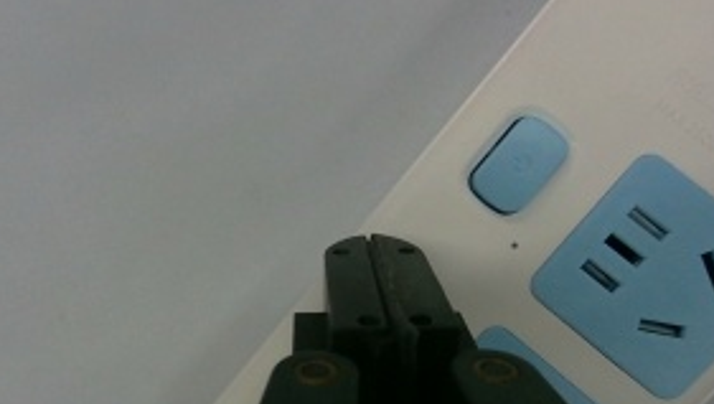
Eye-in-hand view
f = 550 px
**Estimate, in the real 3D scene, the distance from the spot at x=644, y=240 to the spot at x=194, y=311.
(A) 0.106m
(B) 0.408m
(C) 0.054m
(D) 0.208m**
A

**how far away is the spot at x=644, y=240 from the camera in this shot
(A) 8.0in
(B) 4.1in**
B

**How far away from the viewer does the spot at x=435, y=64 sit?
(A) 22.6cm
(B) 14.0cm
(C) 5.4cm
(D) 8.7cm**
B

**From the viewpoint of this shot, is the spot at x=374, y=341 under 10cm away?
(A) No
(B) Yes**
B

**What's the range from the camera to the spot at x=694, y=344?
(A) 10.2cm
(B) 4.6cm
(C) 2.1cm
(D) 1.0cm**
A

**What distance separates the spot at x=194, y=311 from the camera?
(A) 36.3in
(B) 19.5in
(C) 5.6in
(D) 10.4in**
C

